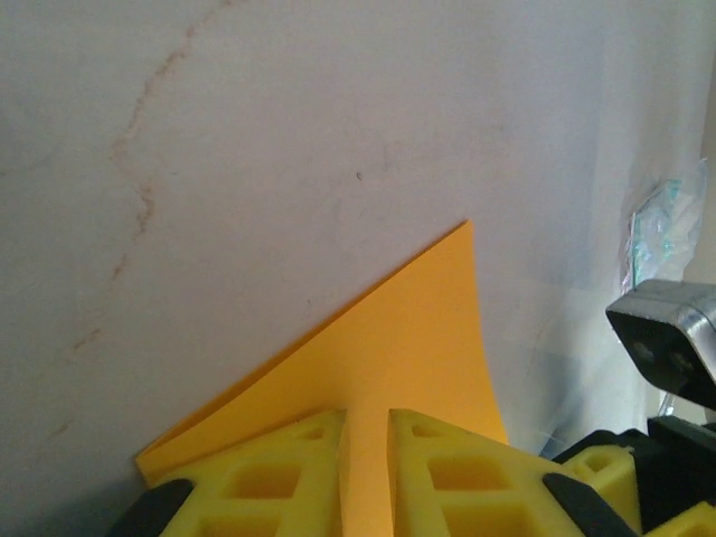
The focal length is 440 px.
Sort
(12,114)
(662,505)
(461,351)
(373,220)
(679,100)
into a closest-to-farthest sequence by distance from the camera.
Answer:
(12,114)
(373,220)
(461,351)
(662,505)
(679,100)

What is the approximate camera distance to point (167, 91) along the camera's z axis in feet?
0.20

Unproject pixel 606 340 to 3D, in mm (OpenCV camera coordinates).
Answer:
(155, 45, 273)

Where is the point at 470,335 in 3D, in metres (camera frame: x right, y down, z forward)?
(0.035, 0.021, 0.138)

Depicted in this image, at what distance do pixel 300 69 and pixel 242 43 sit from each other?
12mm

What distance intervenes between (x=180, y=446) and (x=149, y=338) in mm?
20

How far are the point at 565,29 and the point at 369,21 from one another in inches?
4.20

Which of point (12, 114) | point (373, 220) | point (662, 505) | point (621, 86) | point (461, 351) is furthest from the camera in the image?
point (621, 86)

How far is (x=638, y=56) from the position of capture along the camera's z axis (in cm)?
23.0

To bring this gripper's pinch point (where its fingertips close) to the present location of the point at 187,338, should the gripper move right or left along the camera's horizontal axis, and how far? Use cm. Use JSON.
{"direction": "left", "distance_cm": 2.8}

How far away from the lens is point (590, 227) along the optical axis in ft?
0.70

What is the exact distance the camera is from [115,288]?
6.0 centimetres

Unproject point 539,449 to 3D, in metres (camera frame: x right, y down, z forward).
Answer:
(0.086, 0.086, 0.208)

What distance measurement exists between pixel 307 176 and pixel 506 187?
8.3 cm

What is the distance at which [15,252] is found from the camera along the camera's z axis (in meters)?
0.05

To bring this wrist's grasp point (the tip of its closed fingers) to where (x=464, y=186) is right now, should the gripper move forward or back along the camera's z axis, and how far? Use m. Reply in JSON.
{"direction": "forward", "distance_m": 0.029}

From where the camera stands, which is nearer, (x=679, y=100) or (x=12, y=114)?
(x=12, y=114)

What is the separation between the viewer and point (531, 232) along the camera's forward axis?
0.529ft

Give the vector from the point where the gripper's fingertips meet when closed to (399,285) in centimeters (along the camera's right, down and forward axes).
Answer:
(0.8, -3.1, 1.4)

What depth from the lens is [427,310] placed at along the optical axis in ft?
0.39

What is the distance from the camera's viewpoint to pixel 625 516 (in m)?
0.17

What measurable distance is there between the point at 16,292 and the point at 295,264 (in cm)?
4.2

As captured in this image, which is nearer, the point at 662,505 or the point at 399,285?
the point at 399,285

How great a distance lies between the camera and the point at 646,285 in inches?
7.11

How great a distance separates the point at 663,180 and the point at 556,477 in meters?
0.34

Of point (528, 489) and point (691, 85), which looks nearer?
point (528, 489)

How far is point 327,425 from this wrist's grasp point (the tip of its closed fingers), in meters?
0.01
